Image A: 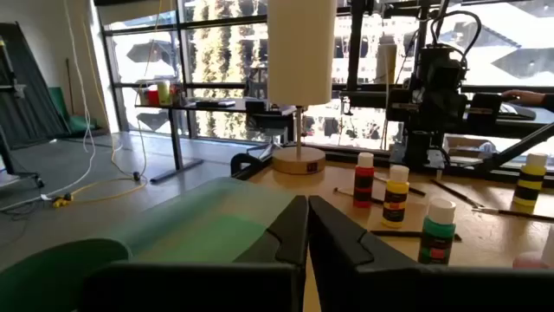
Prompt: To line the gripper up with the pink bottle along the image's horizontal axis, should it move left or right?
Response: right

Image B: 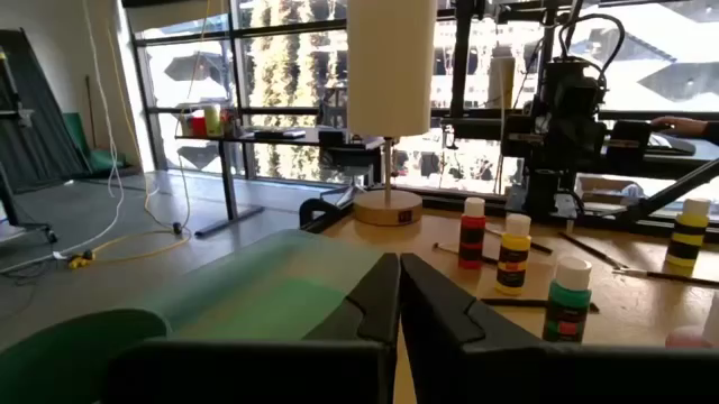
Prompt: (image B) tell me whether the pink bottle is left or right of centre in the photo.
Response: right

